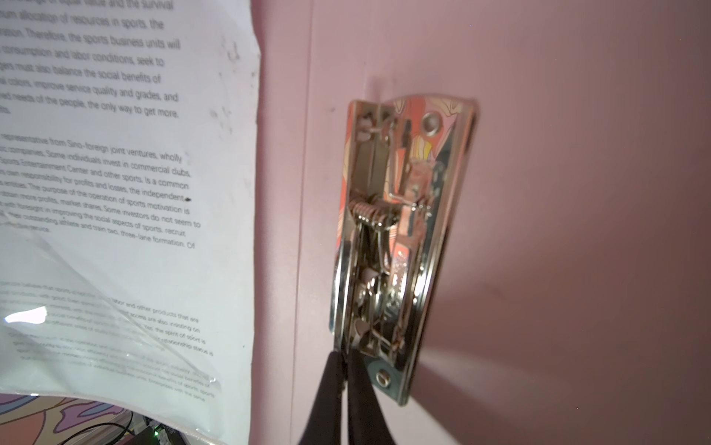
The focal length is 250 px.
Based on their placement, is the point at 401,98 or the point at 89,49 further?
the point at 89,49

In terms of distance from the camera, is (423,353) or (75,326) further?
(75,326)

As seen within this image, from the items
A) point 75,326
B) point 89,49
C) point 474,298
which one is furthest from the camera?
point 75,326

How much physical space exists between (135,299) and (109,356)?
0.071 meters

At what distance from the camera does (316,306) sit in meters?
0.109

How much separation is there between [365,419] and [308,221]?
61 millimetres

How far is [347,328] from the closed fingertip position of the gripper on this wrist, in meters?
0.012

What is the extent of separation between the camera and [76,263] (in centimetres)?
14.6

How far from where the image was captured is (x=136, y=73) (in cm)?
9.9

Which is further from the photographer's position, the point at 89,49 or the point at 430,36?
the point at 89,49

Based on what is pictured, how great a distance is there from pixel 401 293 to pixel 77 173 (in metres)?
0.162

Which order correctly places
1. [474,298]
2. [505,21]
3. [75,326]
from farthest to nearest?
[75,326], [474,298], [505,21]

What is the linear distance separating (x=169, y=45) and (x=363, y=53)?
2.96 inches

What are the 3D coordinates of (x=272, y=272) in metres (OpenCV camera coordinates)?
(-0.032, 0.021, 0.114)

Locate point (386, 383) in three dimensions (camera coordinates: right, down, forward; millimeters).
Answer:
(17, 60, 99)

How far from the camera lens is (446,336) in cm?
8.5

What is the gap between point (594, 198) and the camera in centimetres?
5.1

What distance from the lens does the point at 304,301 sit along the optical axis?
0.367 feet

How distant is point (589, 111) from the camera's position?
1.91 inches

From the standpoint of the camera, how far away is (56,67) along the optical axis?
0.107 m

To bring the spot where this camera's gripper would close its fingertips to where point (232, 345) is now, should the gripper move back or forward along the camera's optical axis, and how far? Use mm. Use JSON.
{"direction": "forward", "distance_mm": 46}

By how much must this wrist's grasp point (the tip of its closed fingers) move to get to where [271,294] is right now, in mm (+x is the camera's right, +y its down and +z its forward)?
(-33, -18, 25)

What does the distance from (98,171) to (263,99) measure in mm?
96

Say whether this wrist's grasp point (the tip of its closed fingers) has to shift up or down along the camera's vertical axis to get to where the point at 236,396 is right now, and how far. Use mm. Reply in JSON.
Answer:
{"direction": "down", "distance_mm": 52}

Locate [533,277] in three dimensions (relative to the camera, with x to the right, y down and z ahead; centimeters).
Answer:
(4.9, 1.3, 6.3)

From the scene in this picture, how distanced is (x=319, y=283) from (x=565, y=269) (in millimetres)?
79

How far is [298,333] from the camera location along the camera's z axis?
0.394 ft
